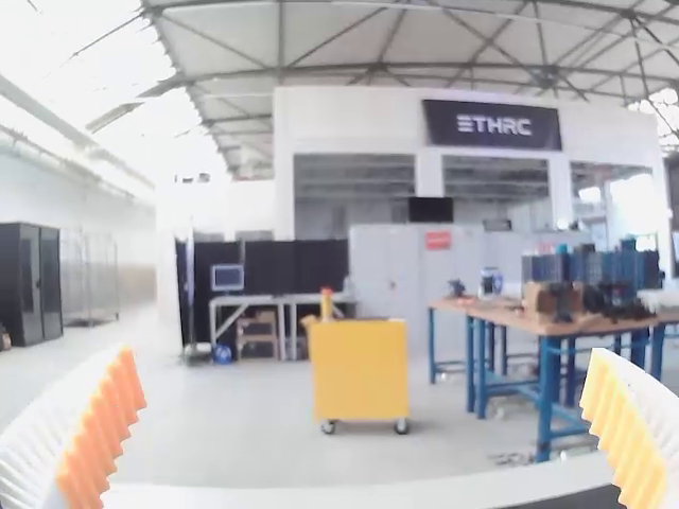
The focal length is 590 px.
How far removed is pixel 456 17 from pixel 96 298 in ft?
20.871

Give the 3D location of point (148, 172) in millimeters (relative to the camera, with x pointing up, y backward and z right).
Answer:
(1473, -8643, -3462)

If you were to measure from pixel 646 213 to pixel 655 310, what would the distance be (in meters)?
4.314

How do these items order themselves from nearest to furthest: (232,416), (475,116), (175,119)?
(232,416) < (475,116) < (175,119)

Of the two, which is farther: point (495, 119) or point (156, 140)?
point (156, 140)

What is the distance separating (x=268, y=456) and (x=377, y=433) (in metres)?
0.864

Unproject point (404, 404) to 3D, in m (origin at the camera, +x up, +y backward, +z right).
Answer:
(-0.968, -3.971, 0.269)

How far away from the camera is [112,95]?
279.87 inches

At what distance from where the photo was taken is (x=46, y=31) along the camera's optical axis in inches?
189.36

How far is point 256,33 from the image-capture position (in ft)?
19.650

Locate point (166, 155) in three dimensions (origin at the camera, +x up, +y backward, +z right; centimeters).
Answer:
(172.9, -863.1, -315.1)

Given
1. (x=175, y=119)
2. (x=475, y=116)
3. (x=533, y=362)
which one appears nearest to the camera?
(x=533, y=362)

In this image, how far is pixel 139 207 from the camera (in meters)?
9.111

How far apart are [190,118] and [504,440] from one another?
22.373ft

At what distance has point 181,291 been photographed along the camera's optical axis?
22.377ft

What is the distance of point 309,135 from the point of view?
7409 mm

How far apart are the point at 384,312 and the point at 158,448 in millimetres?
4041

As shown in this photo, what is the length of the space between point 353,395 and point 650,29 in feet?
16.934

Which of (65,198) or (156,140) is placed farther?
(156,140)

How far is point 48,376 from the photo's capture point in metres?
5.054

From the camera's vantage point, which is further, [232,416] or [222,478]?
[232,416]

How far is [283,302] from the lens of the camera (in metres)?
6.684

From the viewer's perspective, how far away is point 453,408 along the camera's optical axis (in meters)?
4.633
